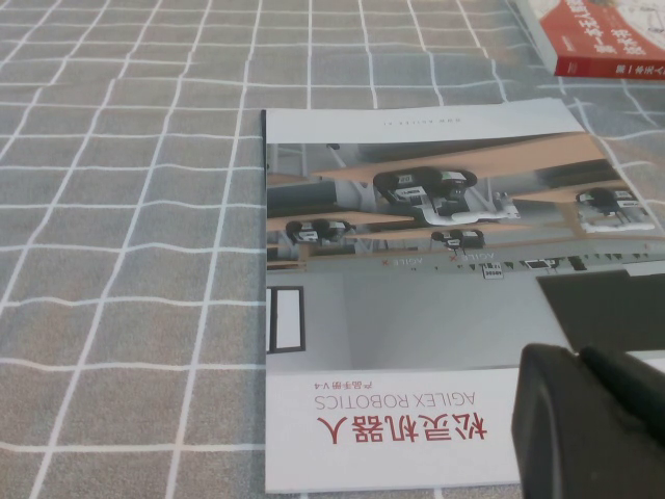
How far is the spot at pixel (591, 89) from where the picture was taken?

0.459 m

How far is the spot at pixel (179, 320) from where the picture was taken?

0.304 m

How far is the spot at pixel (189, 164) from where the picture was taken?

0.404 m

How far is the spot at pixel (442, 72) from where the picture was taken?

0.486 m

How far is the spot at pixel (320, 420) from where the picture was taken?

0.252 m

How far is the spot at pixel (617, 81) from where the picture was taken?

0.469 m

